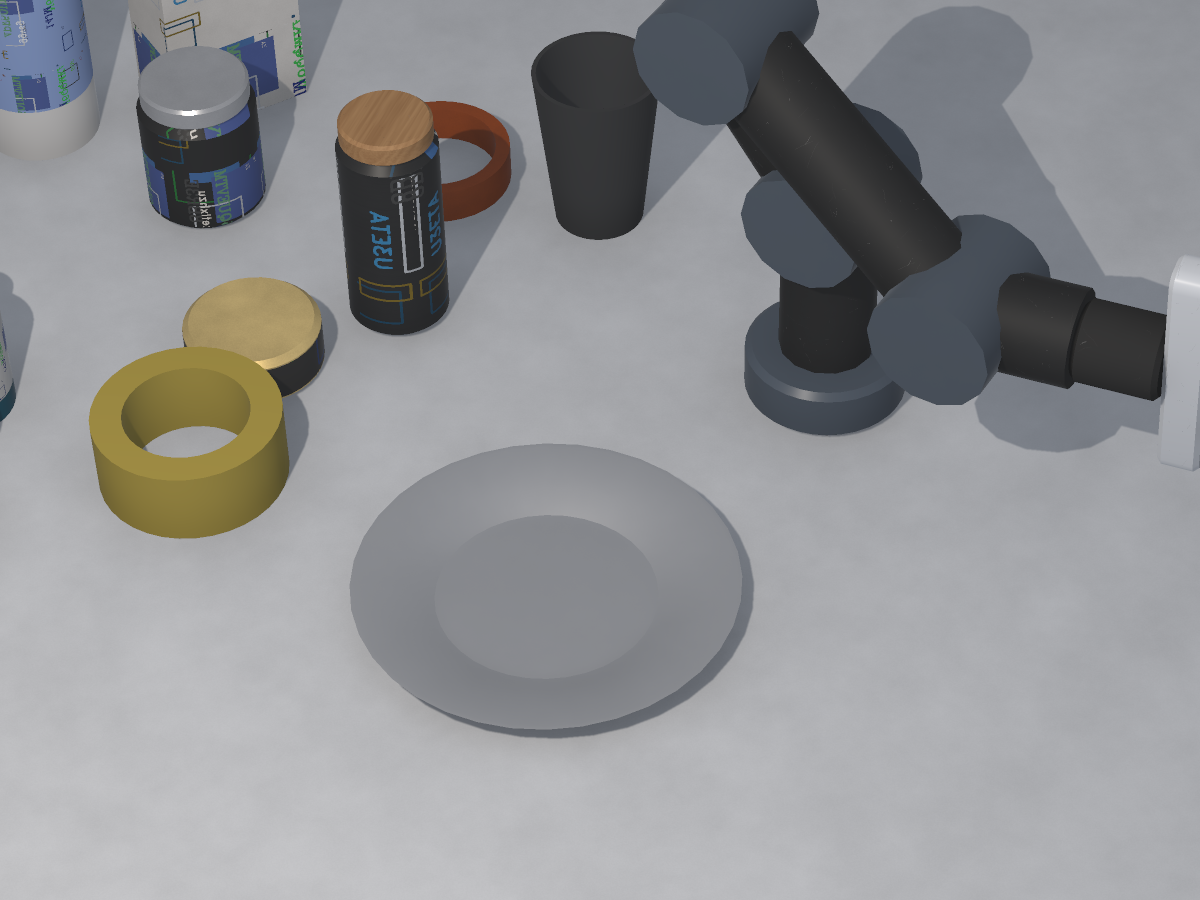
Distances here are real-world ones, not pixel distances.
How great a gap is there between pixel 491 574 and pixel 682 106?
28.9 centimetres

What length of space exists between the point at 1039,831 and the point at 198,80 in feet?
2.390

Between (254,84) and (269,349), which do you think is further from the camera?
(254,84)

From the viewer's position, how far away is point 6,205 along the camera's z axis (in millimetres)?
2195

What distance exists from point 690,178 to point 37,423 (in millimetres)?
457

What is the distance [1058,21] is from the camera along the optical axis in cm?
231.3

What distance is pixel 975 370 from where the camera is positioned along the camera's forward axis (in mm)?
1862

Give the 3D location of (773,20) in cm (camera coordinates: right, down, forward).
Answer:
(9.7, -24.0, 189.2)

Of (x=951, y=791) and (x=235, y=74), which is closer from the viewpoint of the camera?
(x=951, y=791)

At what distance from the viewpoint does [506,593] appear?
76.15 inches

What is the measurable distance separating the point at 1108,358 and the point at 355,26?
2.281 ft

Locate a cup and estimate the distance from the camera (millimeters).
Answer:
[595, 132], 2085 millimeters

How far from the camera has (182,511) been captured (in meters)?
1.960

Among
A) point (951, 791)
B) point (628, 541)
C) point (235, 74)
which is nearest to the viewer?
point (951, 791)

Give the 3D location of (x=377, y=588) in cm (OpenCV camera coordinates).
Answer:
(-12.7, 7.9, 192.6)

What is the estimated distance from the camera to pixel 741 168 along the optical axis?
2207 millimetres

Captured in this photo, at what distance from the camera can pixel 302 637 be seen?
191.8 centimetres

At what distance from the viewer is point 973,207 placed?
217.5 centimetres
